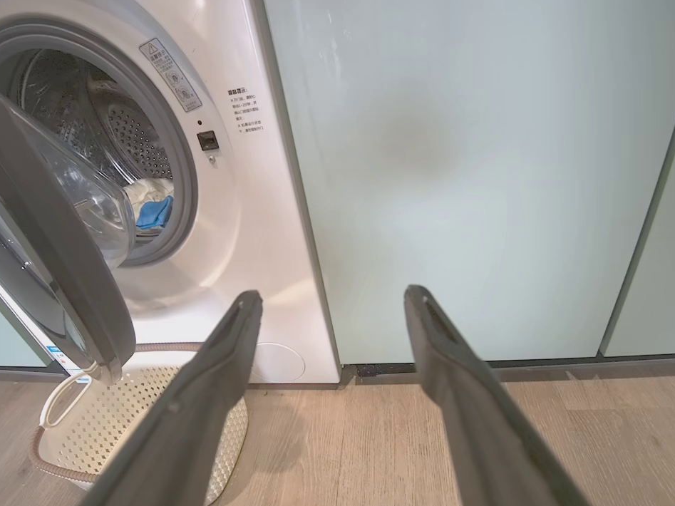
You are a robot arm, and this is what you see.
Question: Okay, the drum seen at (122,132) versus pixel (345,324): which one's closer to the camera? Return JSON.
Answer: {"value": "pixel (345,324)"}

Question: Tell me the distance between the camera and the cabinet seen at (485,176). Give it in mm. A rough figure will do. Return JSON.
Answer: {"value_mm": 399}

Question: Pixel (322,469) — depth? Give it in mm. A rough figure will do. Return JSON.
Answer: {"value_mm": 530}

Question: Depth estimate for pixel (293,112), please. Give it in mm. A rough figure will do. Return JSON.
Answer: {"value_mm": 375}

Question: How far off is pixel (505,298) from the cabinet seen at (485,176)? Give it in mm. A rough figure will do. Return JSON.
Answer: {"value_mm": 191}

